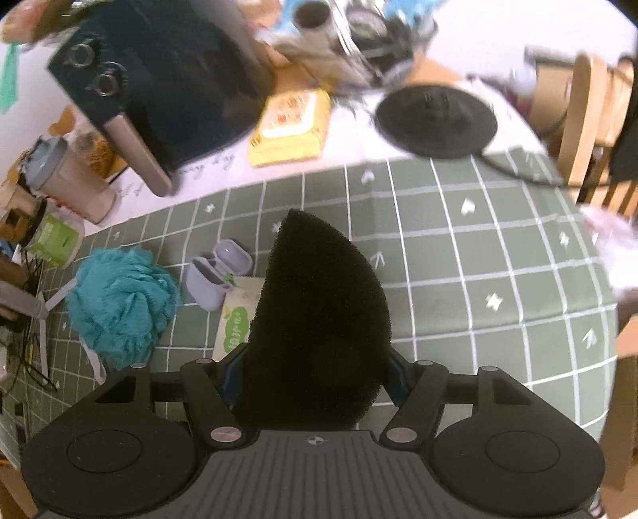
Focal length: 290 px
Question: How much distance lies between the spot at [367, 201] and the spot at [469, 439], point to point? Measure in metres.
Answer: About 0.26 m, straight-line.

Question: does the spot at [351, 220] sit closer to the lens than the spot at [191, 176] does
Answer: Yep

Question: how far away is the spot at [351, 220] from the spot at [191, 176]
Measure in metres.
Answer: It comes to 0.25 m.

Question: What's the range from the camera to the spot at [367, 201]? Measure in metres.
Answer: Looks like 0.29 m.

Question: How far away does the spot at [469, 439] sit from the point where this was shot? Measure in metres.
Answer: Depth: 0.05 m.

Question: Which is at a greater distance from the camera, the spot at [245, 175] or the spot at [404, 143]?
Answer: The more distant is the spot at [245, 175].

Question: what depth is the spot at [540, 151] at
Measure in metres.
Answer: About 0.26 m from the camera.

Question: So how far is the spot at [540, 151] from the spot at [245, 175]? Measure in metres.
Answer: Close to 0.37 m.

